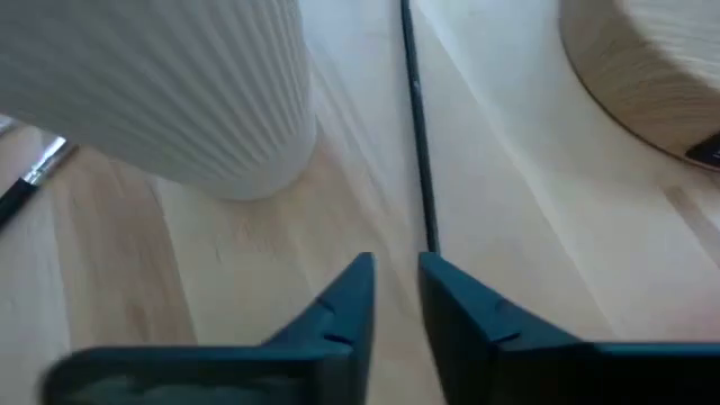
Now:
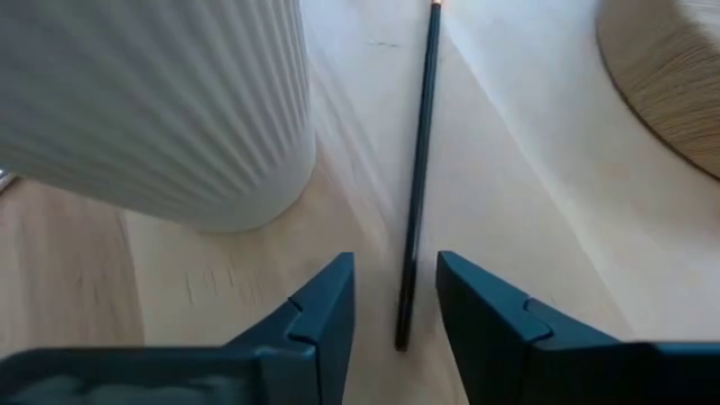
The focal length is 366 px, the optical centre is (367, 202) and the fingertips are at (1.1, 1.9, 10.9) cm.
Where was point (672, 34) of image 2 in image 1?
[611, 21]
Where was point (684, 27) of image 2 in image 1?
[620, 16]
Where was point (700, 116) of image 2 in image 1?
[637, 93]
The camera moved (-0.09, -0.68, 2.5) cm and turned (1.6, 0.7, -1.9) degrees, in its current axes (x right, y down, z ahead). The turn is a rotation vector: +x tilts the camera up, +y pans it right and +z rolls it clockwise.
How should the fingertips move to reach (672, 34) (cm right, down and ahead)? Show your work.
Same point in image 1: (611, 21)
Lens distortion: small
Without the rotation = (611, 21) rotated by (-1.6, -0.7, 1.9) degrees = (607, 43)
Shift in x = 607 − 672 = -65 px
Pixels from centre = 607 − 367 = 240 px
Depth = (focal length × move right − pixels from centre × move ahead) / shift = (366 × (-0.09) − 240 × 2.5) / (-65) = (-32.94 − 600) / (-65) = -632.94 / (-65) = 9.7 cm
Right of the camera = (x − centre x) × depth / focal length = (672 − 367) × 9.7 / 366 = 8.1 cm
Down from the camera = (y − centre y) × depth / focal length = (34 − 202) × 9.7 / 366 = -4.5 cm
From the fingertips = (right, down, depth) − fingertips = (8.1, -4.5, 9.7) − (1.1, 1.9, 10.9) = (7.0, -6.4, -1.2) cm
Between the fingers? no
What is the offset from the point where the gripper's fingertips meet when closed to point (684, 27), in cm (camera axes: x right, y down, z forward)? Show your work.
Same point in image 1: (620, 16)
Lens distortion: small
Without the rotation = (620, 16) rotated by (-1.6, -0.7, 1.9) degrees = (616, 38)
Shift in x = 616 − 684 = -68 px
Pixels from centre = 616 − 367 = 249 px
Depth = (focal length × move right − pixels from centre × move ahead) / shift = (366 × (-0.09) − 249 × 2.5) / (-68) = (-32.94 − 622.5) / (-68) = -655.44 / (-68) = 9.6 cm
Right of the camera = (x − centre x) × depth / focal length = (684 − 367) × 9.6 / 366 = 8.3 cm
Down from the camera = (y − centre y) × depth / focal length = (27 − 202) × 9.6 / 366 = -4.6 cm
From the fingertips = (right, down, depth) − fingertips = (8.3, -4.6, 9.6) − (1.1, 1.9, 10.9) = (7.2, -6.5, -1.3) cm
Between the fingers? no
